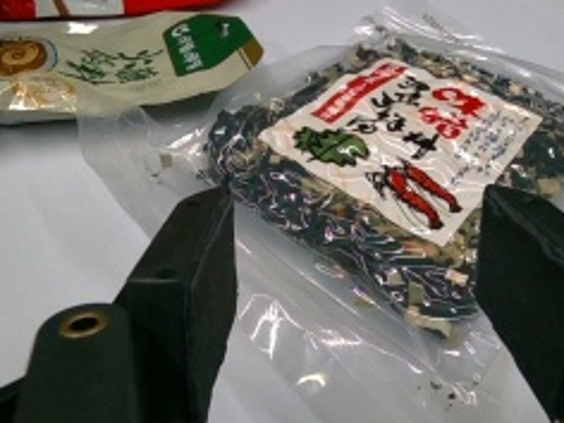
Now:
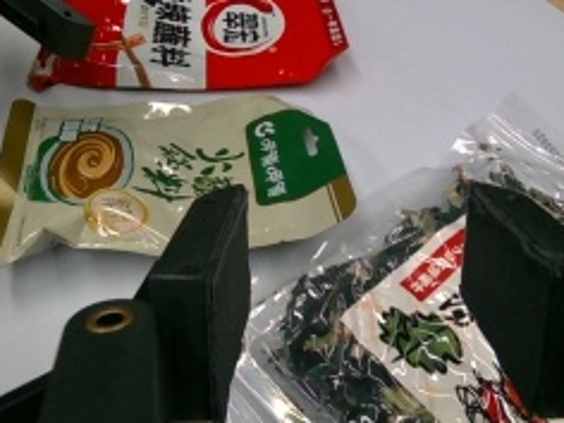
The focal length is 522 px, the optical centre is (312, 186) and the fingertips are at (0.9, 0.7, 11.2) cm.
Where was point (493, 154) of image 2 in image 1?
[389, 32]
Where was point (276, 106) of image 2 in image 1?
[189, 14]
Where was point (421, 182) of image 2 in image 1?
[324, 54]
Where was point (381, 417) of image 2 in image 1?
[300, 199]
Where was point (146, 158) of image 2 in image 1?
[70, 56]
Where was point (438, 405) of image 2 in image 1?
[350, 186]
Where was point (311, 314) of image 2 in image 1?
[231, 137]
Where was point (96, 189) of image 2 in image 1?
[22, 70]
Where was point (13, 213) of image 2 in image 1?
out of view
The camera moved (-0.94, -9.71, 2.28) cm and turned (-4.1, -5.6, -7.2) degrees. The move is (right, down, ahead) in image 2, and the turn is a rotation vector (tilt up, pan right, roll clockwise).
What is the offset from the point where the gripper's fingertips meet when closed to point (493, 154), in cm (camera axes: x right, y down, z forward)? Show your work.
Match in image 1: (389, 32)
Lens distortion: small
With the camera's turn undone = (389, 32) rotated by (4.1, 5.6, 7.2) degrees = (467, 1)
Shift in y = 1 − 154 = -153 px
Pixels from centre = 1 − 186 = -185 px
Depth = (focal length × move down − pixels from centre × move ahead) ÷ shift = (522 × (-9.71) − (-185) × 2.28) ÷ (-153) = (-5068.62 − (-421.8)) ÷ (-153) = -4646.82 ÷ (-153) = 30.4 cm
Right of the camera = (x − centre x) × depth ÷ focal length = (493 − 312) × 30.4 ÷ 522 = 10.5 cm
Down from the camera = (y − centre y) × depth ÷ focal length = (154 − 186) × 30.4 ÷ 522 = -1.9 cm
Offset = (right, down, depth) − fingertips = (10.5, -1.9, 30.4) − (0.9, 0.7, 11.2) = (9.6, -2.6, 19.2) cm
Between the fingers? no
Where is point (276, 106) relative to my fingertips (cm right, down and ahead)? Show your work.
Match in image 1: (189, 14)
Lens distortion: small
With the camera's turn undone = (189, 14) rotated by (4.1, 5.6, 7.2) degrees = (264, -36)
Shift in y = -36 − 106 = -142 px
Pixels from centre = -36 − 186 = -222 px
Depth = (focal length × move down − pixels from centre × move ahead) ÷ shift = (522 × (-9.71) − (-222) × 2.28) ÷ (-142) = (-5068.62 − (-506.16)) ÷ (-142) = -4562.46 ÷ (-142) = 32.1 cm
Right of the camera = (x − centre x) × depth ÷ focal length = (276 − 312) × 32.1 ÷ 522 = -2.2 cm
Down from the camera = (y − centre y) × depth ÷ focal length = (106 − 186) × 32.1 ÷ 522 = -4.9 cm
Offset = (right, down, depth) − fingertips = (-2.2, -4.9, 32.1) − (0.9, 0.7, 11.2) = (-3.1, -5.6, 20.9) cm
Between the fingers? no
